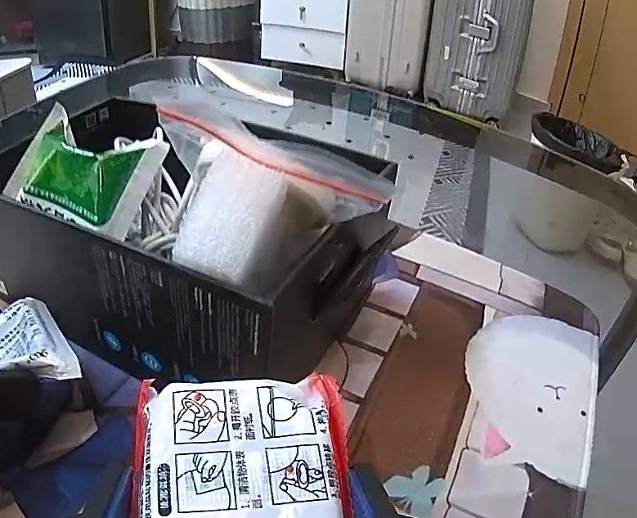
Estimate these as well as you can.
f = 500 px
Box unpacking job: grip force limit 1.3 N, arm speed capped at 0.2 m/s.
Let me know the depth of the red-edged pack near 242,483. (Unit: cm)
9.8 cm
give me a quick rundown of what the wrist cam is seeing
An open black box sits on a glass-topped table, holding a green and white packet, white cable and a clear zip bag with white wrapped contents. A white packet with red edges and printed instruction drawings is in front of it, next to a mat with a cartoon design. Suitcases, a white drawer unit and a lined trash bin are in the background.
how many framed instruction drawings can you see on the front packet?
Four framed drawings are visible on it.
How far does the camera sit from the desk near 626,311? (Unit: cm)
31.5 cm
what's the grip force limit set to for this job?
The grip force limit is 1.3 N.
